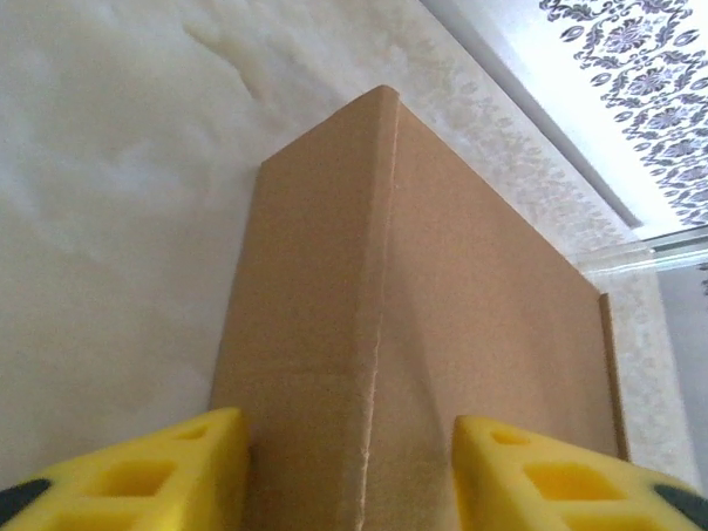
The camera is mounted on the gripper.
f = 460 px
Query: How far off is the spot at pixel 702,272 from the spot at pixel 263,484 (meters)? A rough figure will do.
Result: 0.70 m
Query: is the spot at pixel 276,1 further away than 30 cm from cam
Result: no
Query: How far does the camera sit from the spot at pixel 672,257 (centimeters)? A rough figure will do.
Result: 62 cm
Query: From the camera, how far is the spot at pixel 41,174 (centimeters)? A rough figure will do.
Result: 10 cm
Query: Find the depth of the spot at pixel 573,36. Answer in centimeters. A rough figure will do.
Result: 32 cm
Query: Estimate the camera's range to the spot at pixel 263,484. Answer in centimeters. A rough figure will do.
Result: 9 cm
